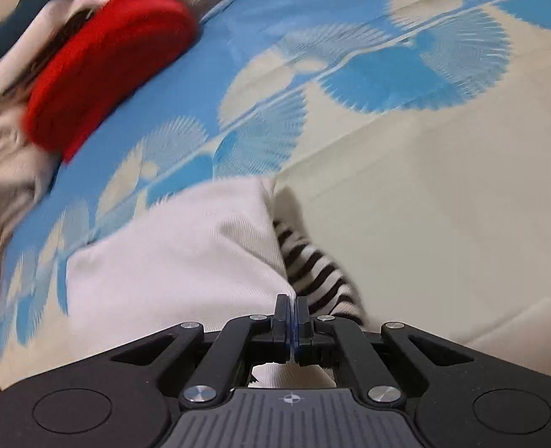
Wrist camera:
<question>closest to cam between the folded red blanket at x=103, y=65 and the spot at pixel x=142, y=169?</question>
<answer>spot at pixel x=142, y=169</answer>
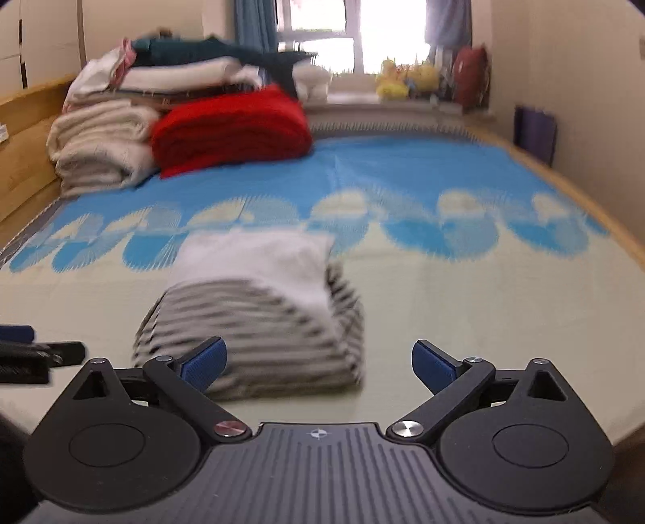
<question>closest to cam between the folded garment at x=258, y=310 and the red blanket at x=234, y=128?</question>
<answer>folded garment</answer>
